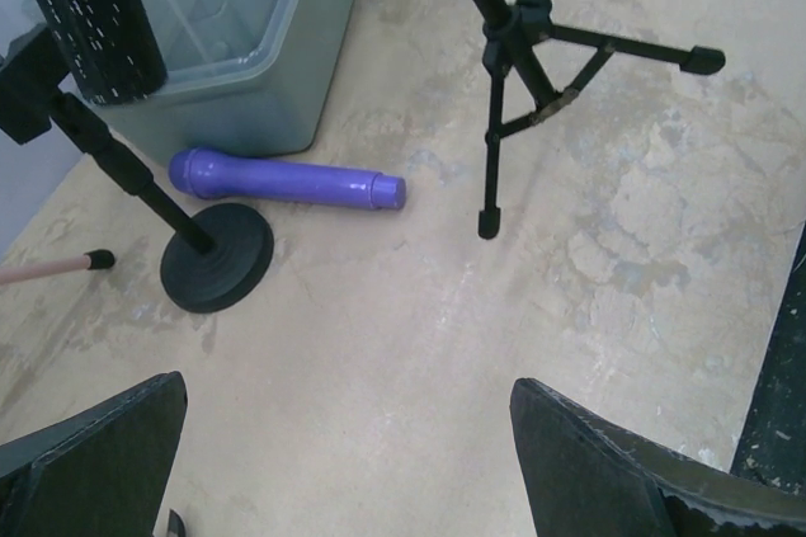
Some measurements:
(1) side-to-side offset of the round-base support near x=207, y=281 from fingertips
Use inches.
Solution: Close to 5.3 in left.
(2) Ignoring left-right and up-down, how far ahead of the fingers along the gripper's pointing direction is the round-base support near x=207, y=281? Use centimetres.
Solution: 24.3 cm.
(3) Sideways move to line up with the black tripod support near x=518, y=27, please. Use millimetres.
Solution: 86 mm right to line up with the black tripod support near x=518, y=27.
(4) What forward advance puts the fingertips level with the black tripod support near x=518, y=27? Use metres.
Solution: It's 0.225 m.
